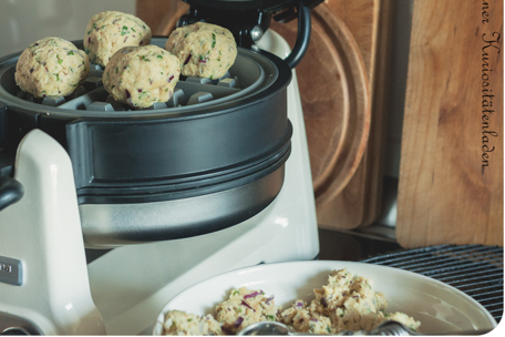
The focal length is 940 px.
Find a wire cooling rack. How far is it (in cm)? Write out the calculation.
Pixel: (456, 269)
Edges: (362, 261), (502, 282)
Apparent size = √((502 - 362)² + (282 - 261)²) = 142 px
Actual size ≈ 12.1 cm
Depth = focal length · actual size / apparent size = 940 · 12.1 / 142 = 80.1 cm
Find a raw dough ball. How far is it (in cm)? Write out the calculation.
Pixel: (142, 75)
Edges: (103, 80), (179, 71)
Apparent size = √((179 - 103)² + (80 - 71)²) = 77 px
Actual size ≈ 5.1 cm
Depth = focal length · actual size / apparent size = 940 · 5.1 / 77 = 62.3 cm
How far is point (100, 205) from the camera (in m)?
0.601
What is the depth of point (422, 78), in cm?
87.5
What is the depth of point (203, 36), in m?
0.684
